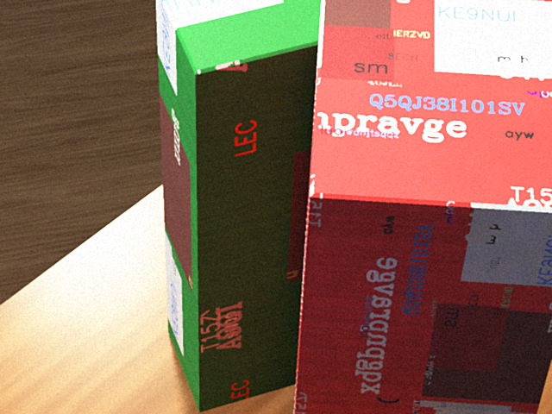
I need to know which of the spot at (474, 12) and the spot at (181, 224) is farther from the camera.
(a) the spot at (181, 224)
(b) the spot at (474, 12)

a

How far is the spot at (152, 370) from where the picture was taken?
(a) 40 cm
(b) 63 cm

b

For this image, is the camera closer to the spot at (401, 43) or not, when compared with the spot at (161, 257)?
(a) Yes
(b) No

a

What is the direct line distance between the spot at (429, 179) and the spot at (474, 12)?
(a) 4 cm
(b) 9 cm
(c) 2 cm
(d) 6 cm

d

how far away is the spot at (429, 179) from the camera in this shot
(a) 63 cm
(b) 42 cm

b

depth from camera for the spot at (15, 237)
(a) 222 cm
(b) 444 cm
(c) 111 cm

a

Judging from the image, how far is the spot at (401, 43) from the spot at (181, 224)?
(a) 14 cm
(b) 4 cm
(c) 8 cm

a

